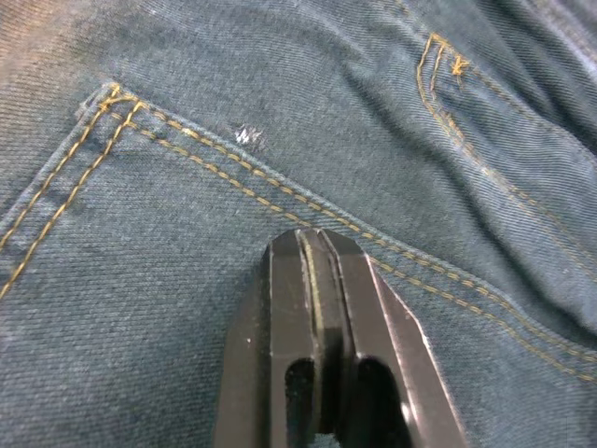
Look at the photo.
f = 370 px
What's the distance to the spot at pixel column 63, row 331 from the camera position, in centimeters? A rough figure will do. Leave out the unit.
8

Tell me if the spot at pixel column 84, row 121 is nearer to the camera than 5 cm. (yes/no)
no

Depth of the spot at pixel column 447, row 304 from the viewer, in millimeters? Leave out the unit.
102

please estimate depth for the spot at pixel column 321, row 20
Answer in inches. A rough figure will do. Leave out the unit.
5

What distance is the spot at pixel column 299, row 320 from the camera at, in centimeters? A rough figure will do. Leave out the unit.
6

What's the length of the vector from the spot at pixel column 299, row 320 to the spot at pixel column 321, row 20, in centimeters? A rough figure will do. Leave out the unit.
10

